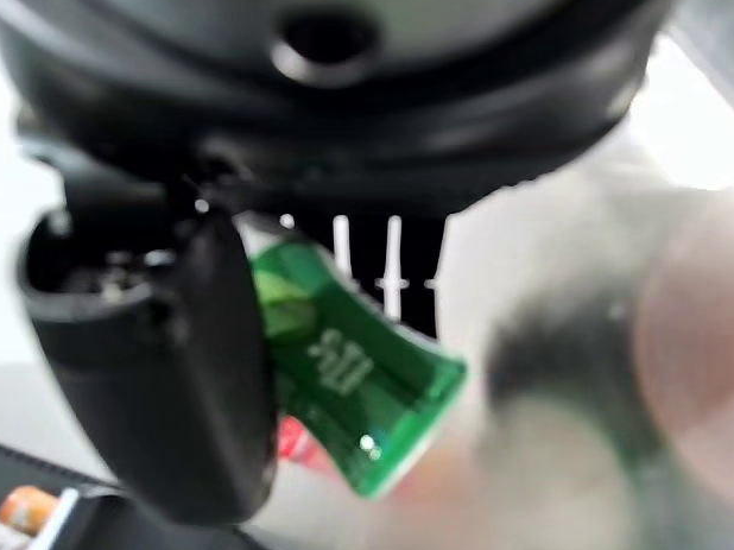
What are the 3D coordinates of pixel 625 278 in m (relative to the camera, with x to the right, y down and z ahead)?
(0.092, 0.001, 0.130)

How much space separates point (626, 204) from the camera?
0.14 metres

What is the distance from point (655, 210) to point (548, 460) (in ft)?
0.32

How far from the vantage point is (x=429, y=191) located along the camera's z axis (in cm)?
6.3

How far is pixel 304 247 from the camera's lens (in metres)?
0.11

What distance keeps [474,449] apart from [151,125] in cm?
17.1

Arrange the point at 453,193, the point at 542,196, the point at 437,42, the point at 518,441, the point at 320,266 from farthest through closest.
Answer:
1. the point at 542,196
2. the point at 518,441
3. the point at 320,266
4. the point at 453,193
5. the point at 437,42

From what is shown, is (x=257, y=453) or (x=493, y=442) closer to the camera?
(x=257, y=453)

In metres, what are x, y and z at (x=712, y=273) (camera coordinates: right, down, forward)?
(0.101, 0.000, 0.106)

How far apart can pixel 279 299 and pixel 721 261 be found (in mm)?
128

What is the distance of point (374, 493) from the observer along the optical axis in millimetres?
81

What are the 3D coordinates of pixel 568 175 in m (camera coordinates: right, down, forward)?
(0.099, -0.049, 0.181)

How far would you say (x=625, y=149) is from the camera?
157 mm

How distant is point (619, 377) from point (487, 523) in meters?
0.08

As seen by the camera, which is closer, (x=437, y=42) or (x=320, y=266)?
(x=437, y=42)

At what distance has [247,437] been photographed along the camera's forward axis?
0.229 ft

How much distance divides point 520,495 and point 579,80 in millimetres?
139

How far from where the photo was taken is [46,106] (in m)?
0.05

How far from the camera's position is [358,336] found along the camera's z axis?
0.300 feet

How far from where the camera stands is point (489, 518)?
0.14 meters

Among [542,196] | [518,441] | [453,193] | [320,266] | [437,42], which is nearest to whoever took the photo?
[437,42]

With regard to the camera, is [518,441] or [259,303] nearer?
[259,303]

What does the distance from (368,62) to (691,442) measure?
121 mm
